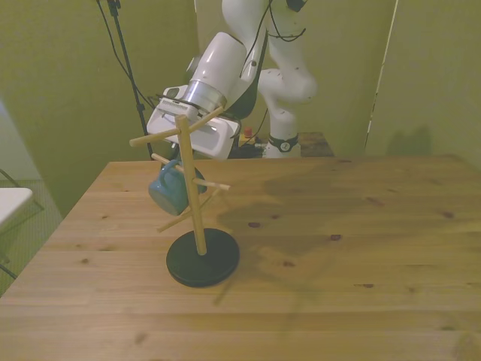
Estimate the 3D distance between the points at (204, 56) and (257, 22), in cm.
21.4
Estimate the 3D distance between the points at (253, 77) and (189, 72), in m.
0.16
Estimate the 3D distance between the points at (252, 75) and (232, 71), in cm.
13.4
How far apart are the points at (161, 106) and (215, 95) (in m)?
0.13
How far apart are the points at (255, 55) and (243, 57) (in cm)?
12.0
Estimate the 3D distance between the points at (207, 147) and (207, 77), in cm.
14.3
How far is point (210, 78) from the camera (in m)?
0.59
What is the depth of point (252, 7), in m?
0.72
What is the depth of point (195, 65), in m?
0.65
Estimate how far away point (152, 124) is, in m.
0.64
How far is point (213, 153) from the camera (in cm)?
56.9
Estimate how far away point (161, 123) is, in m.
0.63
